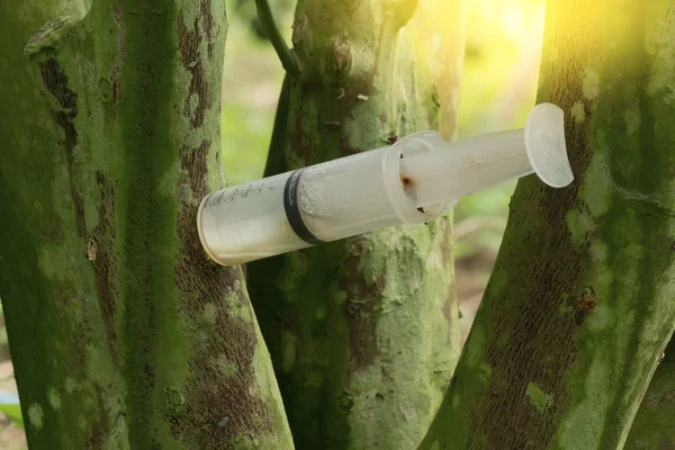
(1) how long is the thing, the syringe near column 376, row 188
Measure in millimetres. A rough figure will do. Answer in a sentence.
Solution: The longest measurement of the syringe near column 376, row 188 is around 125 mm.
